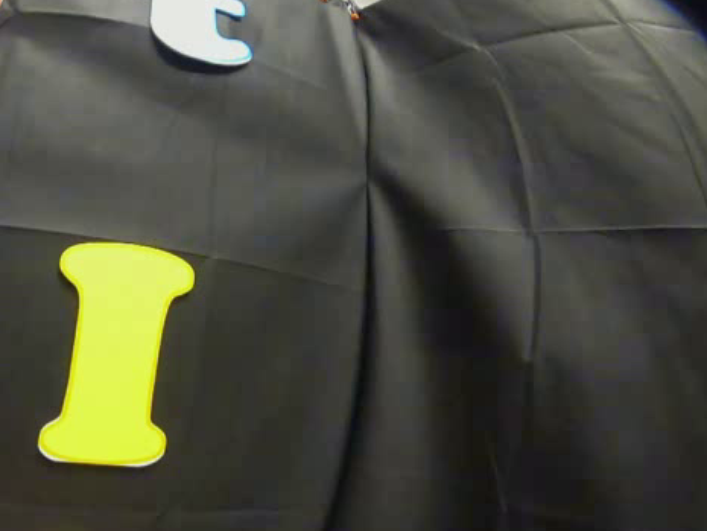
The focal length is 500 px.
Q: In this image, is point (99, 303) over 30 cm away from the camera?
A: yes
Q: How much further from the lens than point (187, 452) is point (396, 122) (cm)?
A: 32.4
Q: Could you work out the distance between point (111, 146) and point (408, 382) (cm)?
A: 57.2
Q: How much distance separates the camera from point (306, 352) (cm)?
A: 71.6
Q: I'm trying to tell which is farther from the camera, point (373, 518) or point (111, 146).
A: point (373, 518)
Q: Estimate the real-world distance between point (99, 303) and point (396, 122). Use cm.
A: 65.1
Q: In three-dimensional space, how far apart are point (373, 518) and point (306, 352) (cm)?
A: 31.7
